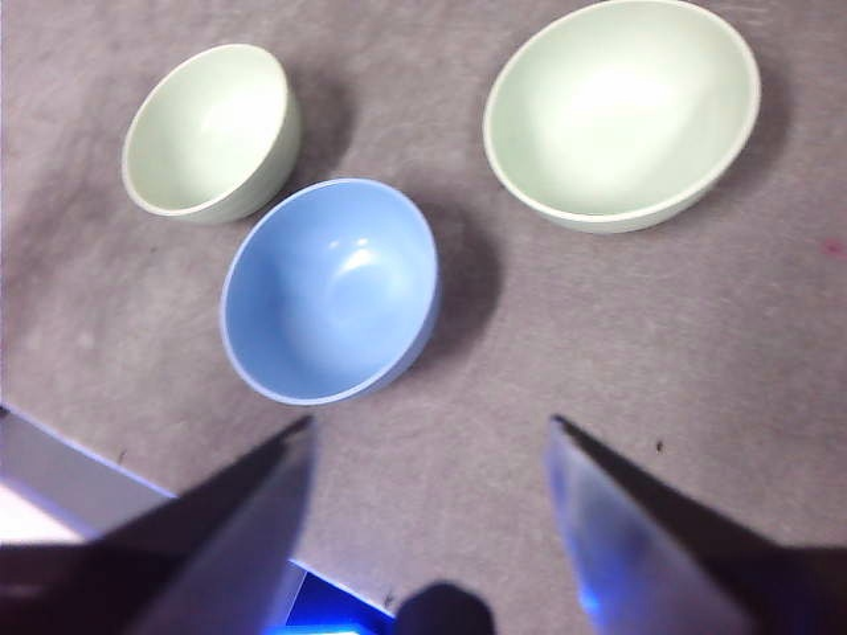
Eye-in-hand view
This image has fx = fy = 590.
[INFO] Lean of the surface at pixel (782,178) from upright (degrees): 90 degrees
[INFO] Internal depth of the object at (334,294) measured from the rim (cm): 5 cm
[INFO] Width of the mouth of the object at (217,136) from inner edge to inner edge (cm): 13 cm
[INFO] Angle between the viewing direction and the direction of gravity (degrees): 28 degrees
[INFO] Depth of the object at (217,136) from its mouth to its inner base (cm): 5 cm
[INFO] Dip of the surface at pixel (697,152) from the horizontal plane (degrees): 45 degrees
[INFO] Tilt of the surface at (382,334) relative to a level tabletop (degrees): 9 degrees
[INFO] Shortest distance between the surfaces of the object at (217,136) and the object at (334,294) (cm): 3 cm
